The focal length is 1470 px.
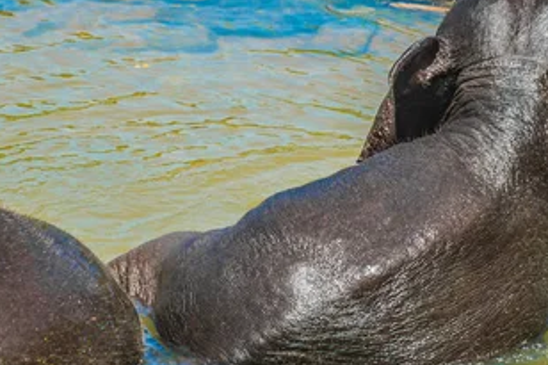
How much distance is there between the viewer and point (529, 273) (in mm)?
6285

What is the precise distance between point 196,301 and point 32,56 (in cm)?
641

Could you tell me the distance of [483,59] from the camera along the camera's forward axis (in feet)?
23.3

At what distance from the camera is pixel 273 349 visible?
5.91 m

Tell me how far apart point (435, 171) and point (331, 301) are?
2.72 ft

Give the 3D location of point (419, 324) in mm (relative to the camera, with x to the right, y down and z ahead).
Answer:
(585, 575, 5955)

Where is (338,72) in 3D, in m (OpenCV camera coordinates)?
(0.52, -0.89, 11.86)

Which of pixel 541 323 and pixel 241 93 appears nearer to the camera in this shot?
pixel 541 323

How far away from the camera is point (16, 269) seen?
505 centimetres

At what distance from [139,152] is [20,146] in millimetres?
819

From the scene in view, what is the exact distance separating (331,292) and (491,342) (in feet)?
2.42

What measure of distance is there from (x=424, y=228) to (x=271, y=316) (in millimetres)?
719

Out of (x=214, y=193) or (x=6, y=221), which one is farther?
(x=214, y=193)

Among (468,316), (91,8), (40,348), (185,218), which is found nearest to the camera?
(40,348)

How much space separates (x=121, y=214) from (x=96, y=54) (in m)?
4.08

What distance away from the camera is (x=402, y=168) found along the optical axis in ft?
20.9

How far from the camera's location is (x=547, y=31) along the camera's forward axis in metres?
7.00

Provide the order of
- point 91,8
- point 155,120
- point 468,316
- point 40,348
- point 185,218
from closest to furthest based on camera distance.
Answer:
point 40,348, point 468,316, point 185,218, point 155,120, point 91,8

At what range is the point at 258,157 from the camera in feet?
31.2

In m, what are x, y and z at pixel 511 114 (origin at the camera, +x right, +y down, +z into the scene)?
(1.09, -0.31, 6.77)

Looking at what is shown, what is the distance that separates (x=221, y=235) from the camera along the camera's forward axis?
21.1ft

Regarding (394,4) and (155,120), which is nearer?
(155,120)

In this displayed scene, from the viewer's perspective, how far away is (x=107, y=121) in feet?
34.0
